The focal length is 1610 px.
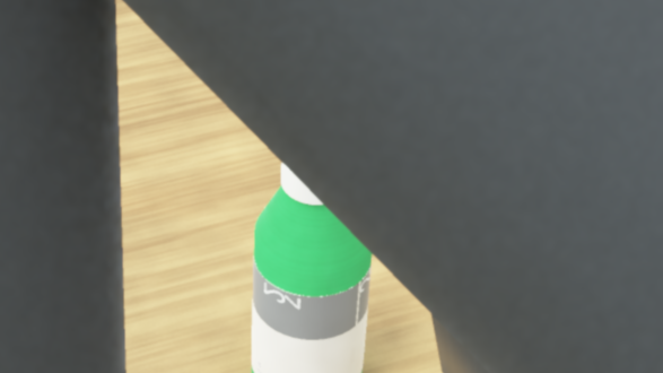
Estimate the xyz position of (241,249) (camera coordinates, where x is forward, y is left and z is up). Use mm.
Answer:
(823, 46, -32)

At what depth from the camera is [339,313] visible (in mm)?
695

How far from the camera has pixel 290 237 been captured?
67.3 cm

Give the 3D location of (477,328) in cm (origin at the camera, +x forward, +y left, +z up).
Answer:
(25.4, -2.3, -2.2)

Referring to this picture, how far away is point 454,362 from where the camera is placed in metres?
0.322

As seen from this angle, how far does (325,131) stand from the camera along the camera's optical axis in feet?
0.737

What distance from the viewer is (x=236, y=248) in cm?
82.4

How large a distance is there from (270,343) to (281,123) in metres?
0.489

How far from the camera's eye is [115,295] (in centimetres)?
29.9

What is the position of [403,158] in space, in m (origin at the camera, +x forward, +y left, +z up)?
(0.225, -0.010, 0.004)

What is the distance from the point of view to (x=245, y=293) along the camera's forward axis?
0.799 meters

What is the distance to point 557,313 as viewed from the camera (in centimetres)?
24.1

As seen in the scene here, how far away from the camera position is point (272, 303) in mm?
695
